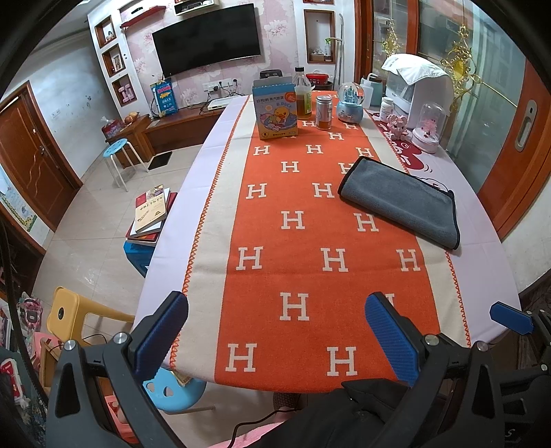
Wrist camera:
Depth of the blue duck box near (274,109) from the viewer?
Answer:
It's roughly 0.537 meters from the lens.
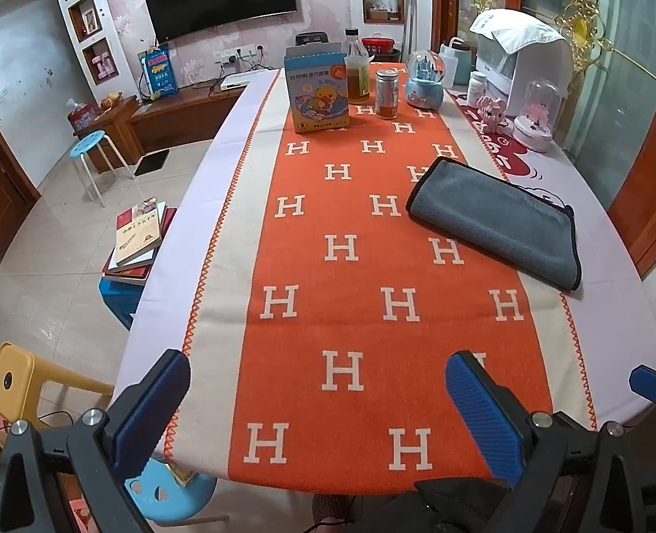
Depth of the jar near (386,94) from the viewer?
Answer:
It's roughly 0.592 meters from the lens.
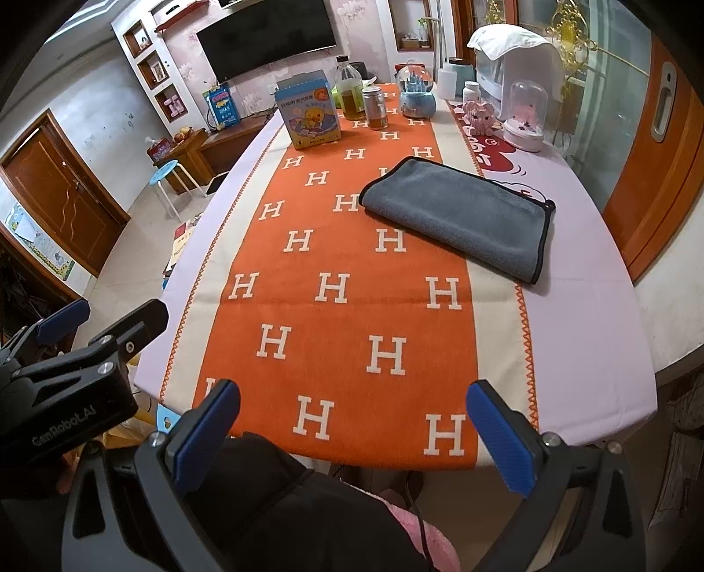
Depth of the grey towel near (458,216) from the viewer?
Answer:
It's roughly 0.376 meters from the lens.
